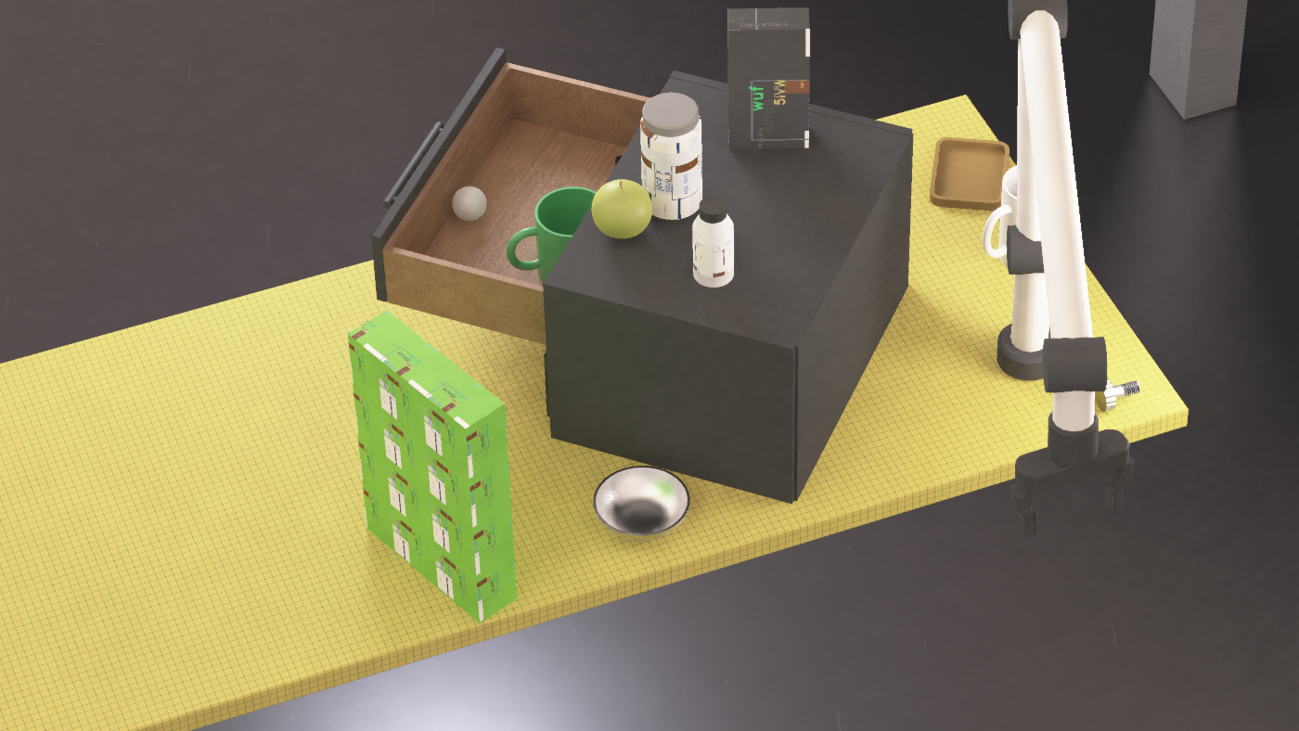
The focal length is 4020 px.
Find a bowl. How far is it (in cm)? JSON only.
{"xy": [641, 502], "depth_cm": 446.4}
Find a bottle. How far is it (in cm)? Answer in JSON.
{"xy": [713, 243], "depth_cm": 432.4}
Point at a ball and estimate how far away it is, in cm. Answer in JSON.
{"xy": [469, 203], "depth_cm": 459.0}
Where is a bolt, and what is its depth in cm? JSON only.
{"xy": [1115, 393], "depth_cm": 454.4}
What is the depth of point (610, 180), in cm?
449.8
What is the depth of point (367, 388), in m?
4.267
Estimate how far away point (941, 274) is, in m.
4.726
